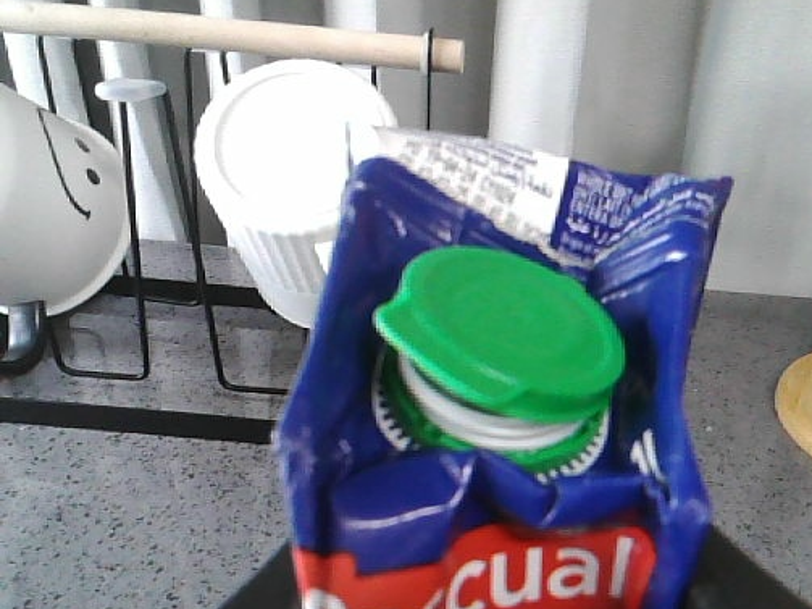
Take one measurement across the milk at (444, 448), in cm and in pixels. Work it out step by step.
True size ≈ 4.3 cm
Opposite edges: (276, 438), (697, 464)
Size in the image = √((697 - 276)² + (464 - 438)²) = 422 px
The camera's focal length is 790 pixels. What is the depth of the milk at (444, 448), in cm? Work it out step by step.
Distance from the camera = focal length × true size / size in the image = 790 × 4.3 / 422 = 8.0 cm
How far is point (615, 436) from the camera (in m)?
0.092
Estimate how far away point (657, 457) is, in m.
0.086
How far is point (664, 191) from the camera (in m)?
0.099
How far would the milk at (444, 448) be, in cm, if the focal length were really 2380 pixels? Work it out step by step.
Distance from the camera = focal length × true size / size in the image = 2380 × 4.3 / 422 = 24.3 cm
